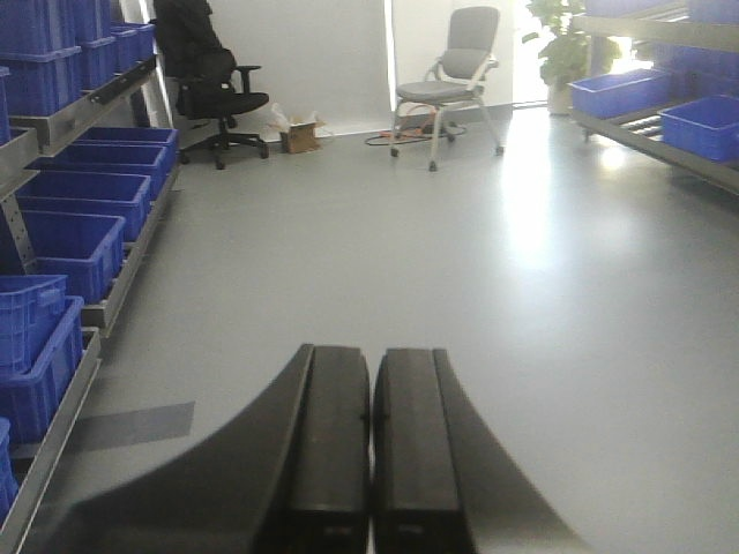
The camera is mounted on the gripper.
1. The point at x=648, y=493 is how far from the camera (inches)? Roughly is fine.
About 49 inches
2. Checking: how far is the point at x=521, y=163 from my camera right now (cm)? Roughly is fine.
About 350 centimetres
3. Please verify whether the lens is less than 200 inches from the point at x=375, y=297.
Yes
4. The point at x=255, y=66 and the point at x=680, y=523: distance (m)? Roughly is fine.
About 3.77 metres
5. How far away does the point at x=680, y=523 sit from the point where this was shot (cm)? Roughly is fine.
About 117 centimetres
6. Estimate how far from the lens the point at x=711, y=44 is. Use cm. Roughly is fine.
About 233 centimetres
